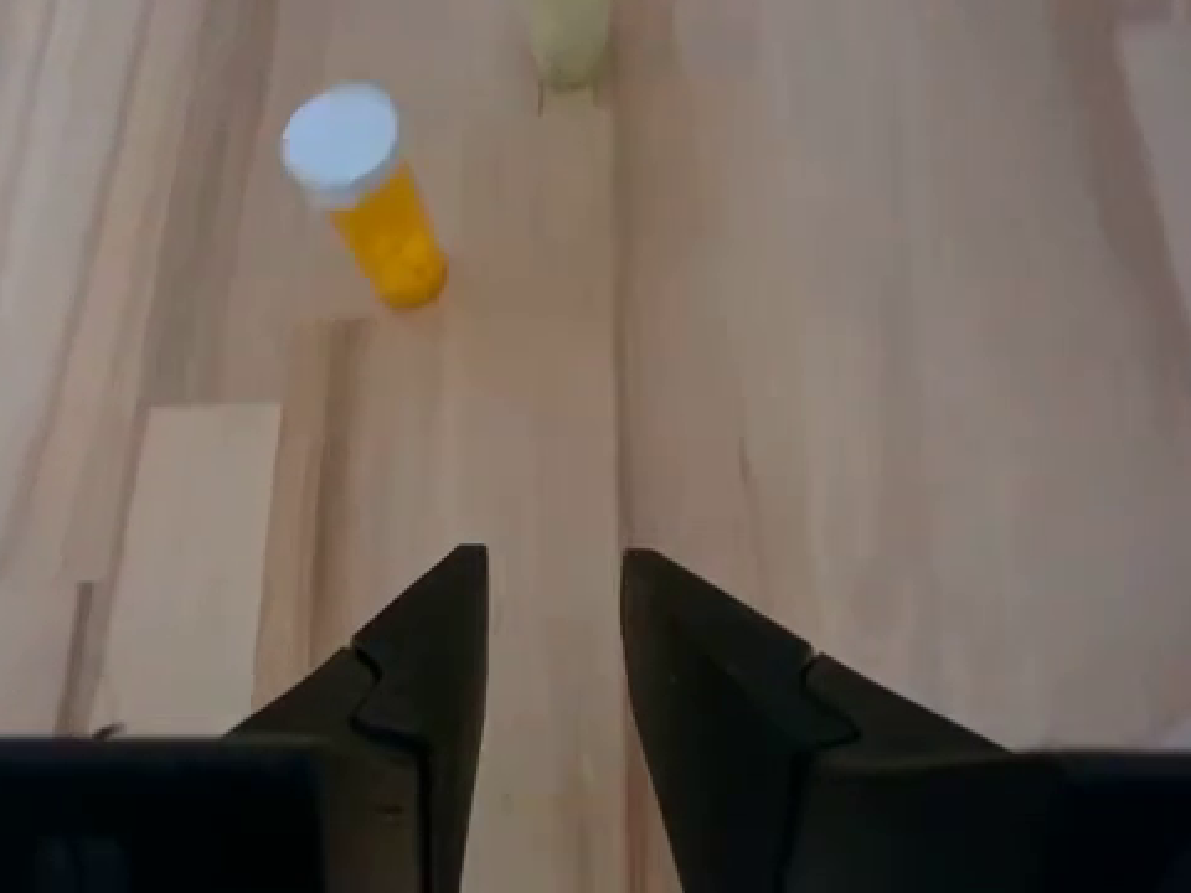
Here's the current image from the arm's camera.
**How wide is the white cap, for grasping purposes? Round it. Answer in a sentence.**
A grasp on the white cap requires a jaw opening of about 3 centimetres.

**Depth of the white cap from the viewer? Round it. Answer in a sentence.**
Looking through the camera, the white cap is about 18 centimetres away.

